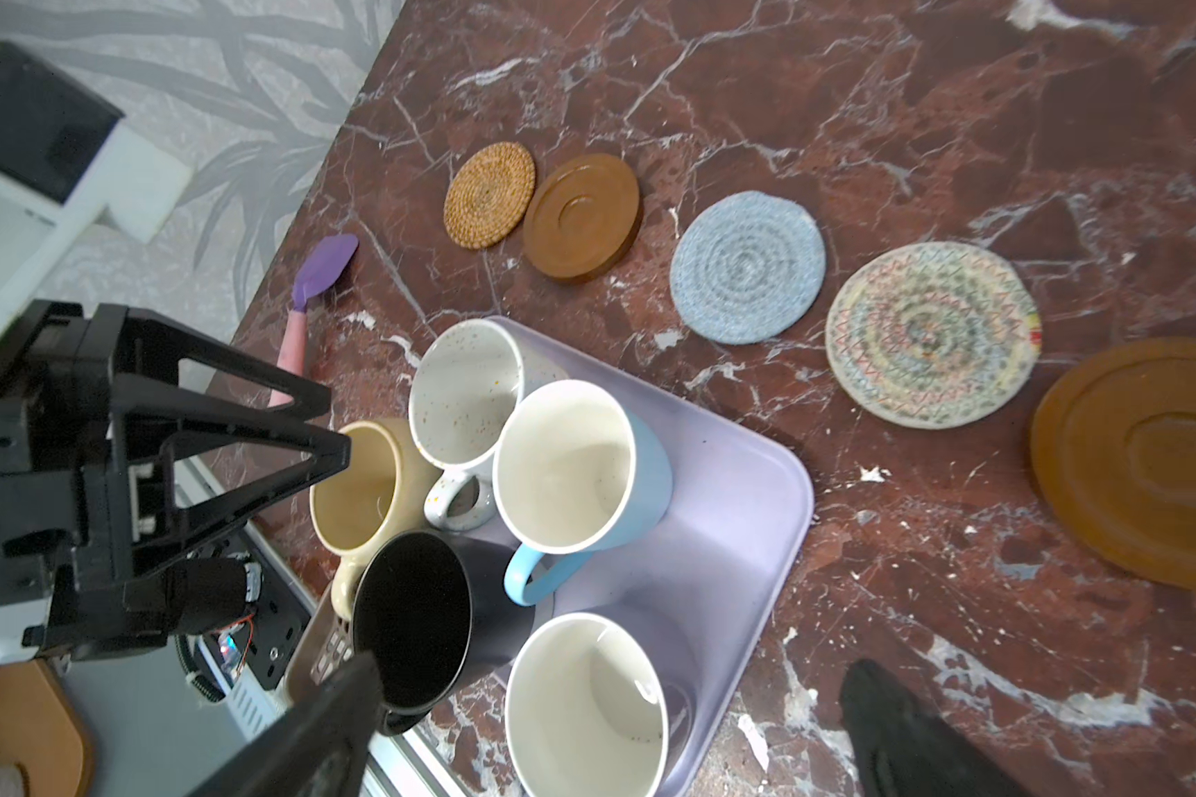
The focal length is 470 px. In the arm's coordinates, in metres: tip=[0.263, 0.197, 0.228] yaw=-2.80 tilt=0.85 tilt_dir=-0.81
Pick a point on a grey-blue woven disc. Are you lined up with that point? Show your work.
Grey-blue woven disc: pixel (747, 264)
Spot straight below the gripper: (749, 599)
Gap right in the picture ≈ 0.018 m
Gap up in the picture ≈ 0.207 m
Picture right, in the arm's axes = (cos(yaw), sin(yaw)) = (cos(-2.80), sin(-2.80)) = (-0.942, -0.335)
Picture up, in the arm's axes = (-sin(yaw), cos(yaw)) = (0.335, -0.942)
Move = gap right × picture right + gap up × picture up = 0.018 × (-0.942, -0.335) + 0.207 × (0.335, -0.942) = (0.052, -0.201) m
Target = tip + move = (0.263, 0.197) + (0.052, -0.201) = (0.315, -0.004) m
Length of the move = √(0.052² + (-0.201)²) = 0.208 m
Lined up (within 0.02 m)? 0.208 ≥ 0.02, so no
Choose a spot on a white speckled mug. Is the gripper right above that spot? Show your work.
White speckled mug: pixel (479, 371)
Spot straight below the gripper: (749, 599)
Gap right in the picture ≈ -0.168 m
Gap up in the picture ≈ 0.145 m
Picture right, in the arm's axes = (cos(yaw), sin(yaw)) = (cos(-2.80), sin(-2.80)) = (-0.942, -0.335)
Picture up, in the arm's axes = (-sin(yaw), cos(yaw)) = (0.335, -0.942)
Move = gap right × picture right + gap up × picture up = -0.168 × (-0.942, -0.335) + 0.145 × (0.335, -0.942) = (0.207, -0.080) m
Target = tip + move = (0.263, 0.197) + (0.207, -0.080) = (0.470, 0.117) m
Length of the move = √(0.207² + (-0.080)²) = 0.222 m
Lined up (within 0.02 m)? 0.222 ≥ 0.02, so no
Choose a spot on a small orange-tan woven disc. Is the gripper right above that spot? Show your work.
Small orange-tan woven disc: pixel (488, 198)
Spot straight below the gripper: (749, 599)
Gap right in the picture ≈ -0.213 m
Gap up in the picture ≈ 0.338 m
Picture right, in the arm's axes = (cos(yaw), sin(yaw)) = (cos(-2.80), sin(-2.80)) = (-0.942, -0.335)
Picture up, in the arm's axes = (-sin(yaw), cos(yaw)) = (0.335, -0.942)
Move = gap right × picture right + gap up × picture up = -0.213 × (-0.942, -0.335) + 0.338 × (0.335, -0.942) = (0.314, -0.247) m
Target = tip + move = (0.263, 0.197) + (0.314, -0.247) = (0.577, -0.050) m
Length of the move = √(0.314² + (-0.247)²) = 0.400 m
Lined up (within 0.02 m)? 0.400 ≥ 0.02, so no
